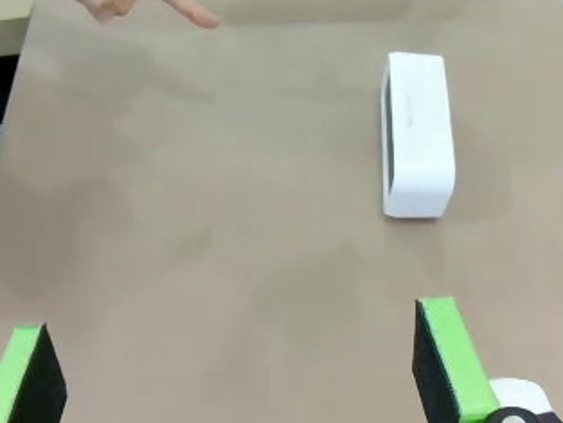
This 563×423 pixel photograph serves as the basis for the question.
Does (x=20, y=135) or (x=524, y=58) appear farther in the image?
(x=524, y=58)

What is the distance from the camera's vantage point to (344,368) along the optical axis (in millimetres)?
494

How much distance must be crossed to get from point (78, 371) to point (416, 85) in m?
0.357

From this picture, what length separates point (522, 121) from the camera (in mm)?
594

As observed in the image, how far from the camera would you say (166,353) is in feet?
1.639

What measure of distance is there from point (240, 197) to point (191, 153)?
0.063 m

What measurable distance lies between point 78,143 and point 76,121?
0.084 feet

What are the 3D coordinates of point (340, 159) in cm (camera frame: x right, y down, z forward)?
(5.3, -4.6, 57.7)

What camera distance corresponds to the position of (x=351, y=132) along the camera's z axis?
1.937 feet

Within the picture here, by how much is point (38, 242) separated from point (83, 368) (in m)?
0.122

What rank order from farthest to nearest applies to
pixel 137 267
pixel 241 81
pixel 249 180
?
pixel 241 81 > pixel 249 180 > pixel 137 267

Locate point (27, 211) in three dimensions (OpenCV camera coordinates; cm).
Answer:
(-22.6, 0.3, 55.5)

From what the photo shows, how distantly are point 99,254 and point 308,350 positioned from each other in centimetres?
19.0

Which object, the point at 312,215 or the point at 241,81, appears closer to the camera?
the point at 312,215

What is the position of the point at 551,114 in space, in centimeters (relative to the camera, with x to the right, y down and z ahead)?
(26.4, -8.9, 59.8)

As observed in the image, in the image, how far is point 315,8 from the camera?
0.659 meters

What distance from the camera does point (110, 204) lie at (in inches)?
21.98

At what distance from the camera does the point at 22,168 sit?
0.575 meters

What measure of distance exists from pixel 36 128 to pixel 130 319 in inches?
8.53

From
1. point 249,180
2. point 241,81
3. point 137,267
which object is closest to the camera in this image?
point 137,267

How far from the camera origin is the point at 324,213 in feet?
1.819

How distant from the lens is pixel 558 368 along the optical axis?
1.607 ft

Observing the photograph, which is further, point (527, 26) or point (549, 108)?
point (527, 26)
